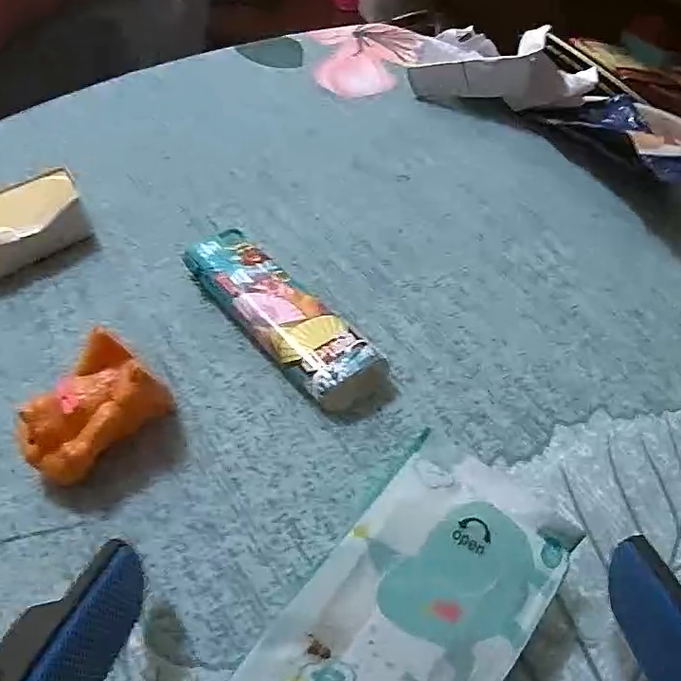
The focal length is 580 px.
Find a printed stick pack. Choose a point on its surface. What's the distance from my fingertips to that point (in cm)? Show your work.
Where the fingertips would meet: at (371, 529), depth ≈ 13.1 cm
Printed stick pack: at (282, 320), depth ≈ 16.0 cm
Forward = object depth − fingertip depth = 16.0 − 13.1 = 2.9 cm
Right of the fingertips ≈ -2.5 cm
Down from the fingertips ≈ -5.1 cm
Distance = √(forward² + right² + down²) = √(2.9² + (-2.5)² + (-5.1)²) = 6.4 cm
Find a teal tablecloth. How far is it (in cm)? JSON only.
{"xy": [571, 314], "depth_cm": 18.3}
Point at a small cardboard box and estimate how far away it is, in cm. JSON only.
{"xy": [24, 226], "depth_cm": 17.9}
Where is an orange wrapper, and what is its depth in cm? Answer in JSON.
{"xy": [94, 423], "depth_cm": 12.8}
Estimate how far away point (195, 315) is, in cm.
17.5
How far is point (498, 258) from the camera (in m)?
0.200
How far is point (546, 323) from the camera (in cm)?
17.9
